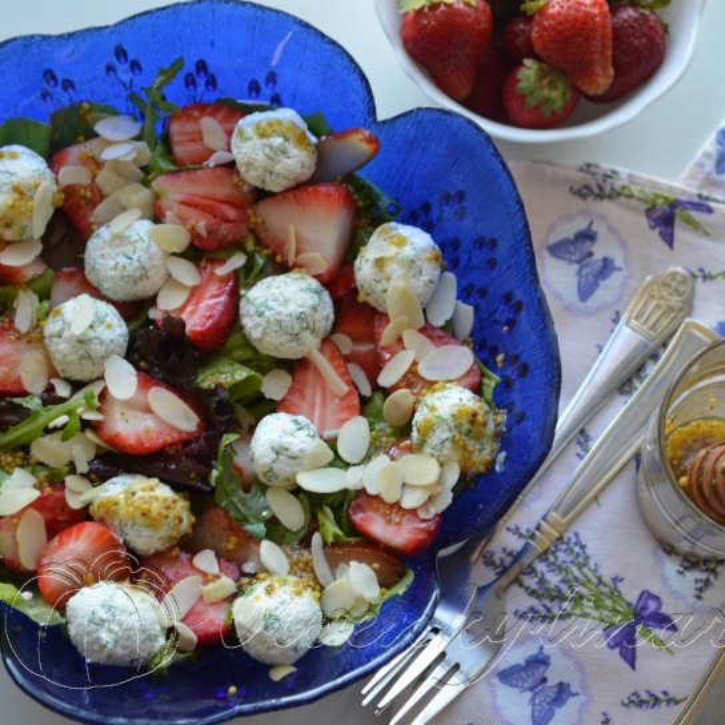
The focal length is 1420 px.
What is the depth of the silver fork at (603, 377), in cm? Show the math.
Endpoints: (679, 266), (379, 702)
Real span ≈ 18.6 cm
Apparent span = √((679 − 379)² + (702 − 266)²) = 529 px
Depth = focal length × real span ÷ apparent span = 1420 × 18.6 ÷ 529 = 49.9 cm
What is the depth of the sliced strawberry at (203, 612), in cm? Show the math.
Endpoints: (137, 576), (238, 576)
Real span ≈ 3.2 cm
Apparent span = 238 − 137 = 101 px
Depth = focal length × real span ÷ apparent span = 1420 × 3.2 ÷ 101 = 45.0 cm
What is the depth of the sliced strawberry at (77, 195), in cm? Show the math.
Endpoints: (70, 146), (86, 239)
Real span ≈ 3.3 cm
Apparent span = √((86 − 70)² + (239 − 146)²) = 94 px
Depth = focal length × real span ÷ apparent span = 1420 × 3.3 ÷ 94 = 49.9 cm
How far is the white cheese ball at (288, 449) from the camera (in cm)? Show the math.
Endpoints: (284, 412), (284, 487)
Real span ≈ 2.4 cm
Apparent span = 487 − 412 = 75 px
Depth = focal length × real span ÷ apparent span = 1420 × 2.4 ÷ 75 = 45.4 cm
